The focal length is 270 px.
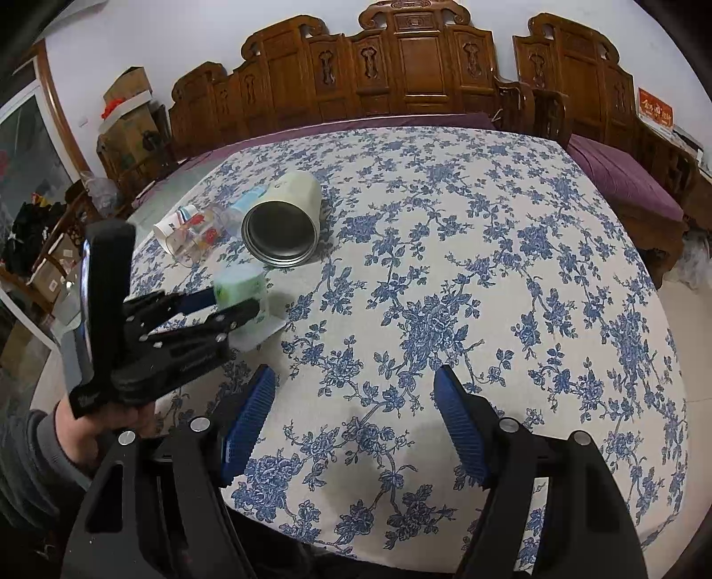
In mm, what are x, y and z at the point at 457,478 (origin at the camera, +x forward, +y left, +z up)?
(158, -74, -128)

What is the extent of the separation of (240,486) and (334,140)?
2.349 feet

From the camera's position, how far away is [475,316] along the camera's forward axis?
24.0cm

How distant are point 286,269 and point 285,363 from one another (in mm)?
129

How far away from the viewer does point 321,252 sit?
33.7 centimetres

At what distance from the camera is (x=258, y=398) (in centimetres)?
10.1

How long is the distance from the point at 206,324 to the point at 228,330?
20 mm

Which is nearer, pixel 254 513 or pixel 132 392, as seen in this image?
pixel 132 392

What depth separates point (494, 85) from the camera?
80.9cm

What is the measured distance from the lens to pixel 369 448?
0.612ft

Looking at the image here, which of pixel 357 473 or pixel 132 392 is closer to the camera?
pixel 132 392

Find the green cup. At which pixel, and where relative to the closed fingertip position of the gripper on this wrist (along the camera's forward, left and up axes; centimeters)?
(240, 290), offset (9.6, 10.1, 4.5)

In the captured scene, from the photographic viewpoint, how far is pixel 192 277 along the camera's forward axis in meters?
0.37

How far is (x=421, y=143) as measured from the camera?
0.52 meters

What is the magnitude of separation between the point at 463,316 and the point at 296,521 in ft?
0.75

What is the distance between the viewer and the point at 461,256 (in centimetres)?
29.0

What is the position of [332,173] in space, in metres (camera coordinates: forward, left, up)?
(0.485, 0.043, 0.243)

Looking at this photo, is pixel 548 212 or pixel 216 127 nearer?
pixel 548 212
